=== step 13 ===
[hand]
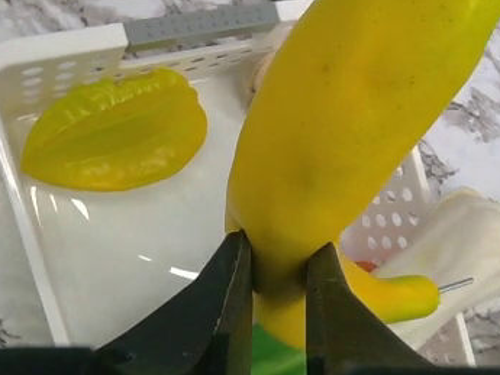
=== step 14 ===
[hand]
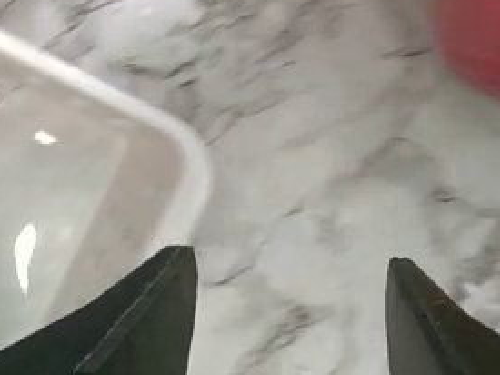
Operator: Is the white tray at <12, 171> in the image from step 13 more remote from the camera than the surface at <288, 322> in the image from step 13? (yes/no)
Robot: Yes
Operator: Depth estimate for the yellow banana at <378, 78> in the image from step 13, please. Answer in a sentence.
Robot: The distance between the camera and the yellow banana at <378, 78> in the image from step 13 comes out to 9.9 centimeters.
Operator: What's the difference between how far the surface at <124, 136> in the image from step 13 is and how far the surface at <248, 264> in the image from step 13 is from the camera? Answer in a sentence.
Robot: The depth of the surface at <124, 136> in the image from step 13 exceeds that of the surface at <248, 264> in the image from step 13 by 16.6 centimeters.
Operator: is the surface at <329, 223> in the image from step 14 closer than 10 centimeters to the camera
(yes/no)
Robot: No
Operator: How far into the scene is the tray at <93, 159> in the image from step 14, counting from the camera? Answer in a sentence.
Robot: The estimated depth of the tray at <93, 159> in the image from step 14 from the camera is 28.6 centimeters.
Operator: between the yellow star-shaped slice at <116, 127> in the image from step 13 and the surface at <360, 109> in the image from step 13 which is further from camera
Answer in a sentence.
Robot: When the yellow star-shaped slice at <116, 127> in the image from step 13 and the surface at <360, 109> in the image from step 13 are compared by camera distance, the farther is the yellow star-shaped slice at <116, 127> in the image from step 13.
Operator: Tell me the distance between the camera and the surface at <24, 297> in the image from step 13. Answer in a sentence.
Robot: Looking through the camera, the surface at <24, 297> in the image from step 13 is about 31.3 centimeters away.
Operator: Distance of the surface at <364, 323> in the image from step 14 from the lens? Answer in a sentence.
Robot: The depth of the surface at <364, 323> in the image from step 14 is 33.2 centimeters.
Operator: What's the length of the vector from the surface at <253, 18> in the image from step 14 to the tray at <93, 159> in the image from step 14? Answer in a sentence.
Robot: The direct distance between the surface at <253, 18> in the image from step 14 and the tray at <93, 159> in the image from step 14 works out to 8.7 centimeters.
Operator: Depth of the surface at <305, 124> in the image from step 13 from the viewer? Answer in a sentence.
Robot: The surface at <305, 124> in the image from step 13 has a depth from the camera of 10.9 centimeters.
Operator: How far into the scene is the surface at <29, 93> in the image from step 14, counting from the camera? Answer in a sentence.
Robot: The surface at <29, 93> in the image from step 14 has a depth from the camera of 27.7 centimeters.
